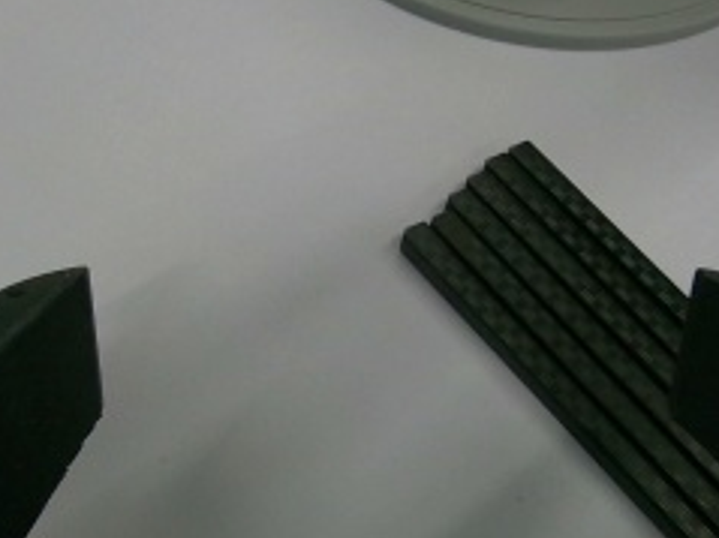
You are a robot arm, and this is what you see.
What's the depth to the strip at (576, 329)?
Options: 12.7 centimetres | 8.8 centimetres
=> 12.7 centimetres
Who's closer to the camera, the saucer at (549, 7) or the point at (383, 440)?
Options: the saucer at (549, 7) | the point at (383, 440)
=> the point at (383, 440)
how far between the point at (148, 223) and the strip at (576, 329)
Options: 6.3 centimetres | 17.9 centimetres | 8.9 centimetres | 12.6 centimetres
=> 8.9 centimetres
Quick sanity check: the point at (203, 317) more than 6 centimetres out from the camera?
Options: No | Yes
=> Yes
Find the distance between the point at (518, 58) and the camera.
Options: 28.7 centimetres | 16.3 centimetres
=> 16.3 centimetres
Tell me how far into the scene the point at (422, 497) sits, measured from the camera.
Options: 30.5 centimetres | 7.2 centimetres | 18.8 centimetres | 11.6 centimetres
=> 11.6 centimetres
